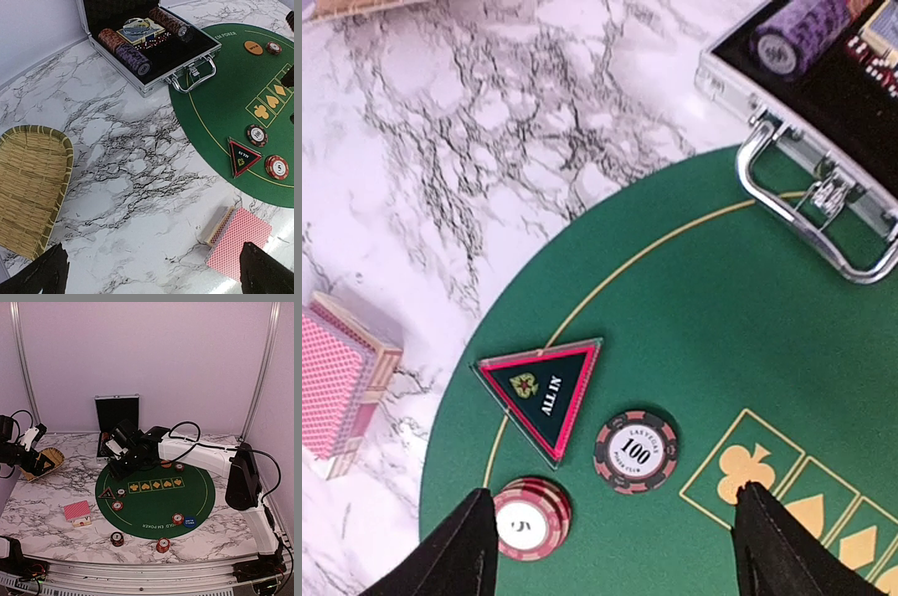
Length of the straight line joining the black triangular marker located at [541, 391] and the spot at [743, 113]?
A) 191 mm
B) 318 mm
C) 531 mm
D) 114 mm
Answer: A)
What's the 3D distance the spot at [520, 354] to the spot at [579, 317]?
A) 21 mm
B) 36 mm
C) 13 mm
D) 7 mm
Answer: B)
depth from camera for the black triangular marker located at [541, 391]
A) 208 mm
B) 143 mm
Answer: A)
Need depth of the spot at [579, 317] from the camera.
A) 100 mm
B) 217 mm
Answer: B)
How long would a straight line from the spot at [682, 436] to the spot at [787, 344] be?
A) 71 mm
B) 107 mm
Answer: A)
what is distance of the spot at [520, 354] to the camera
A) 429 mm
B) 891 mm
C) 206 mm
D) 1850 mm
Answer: C)
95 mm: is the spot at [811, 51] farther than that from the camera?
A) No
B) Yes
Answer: B)
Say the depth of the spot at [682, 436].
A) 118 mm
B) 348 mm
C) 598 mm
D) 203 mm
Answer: D)
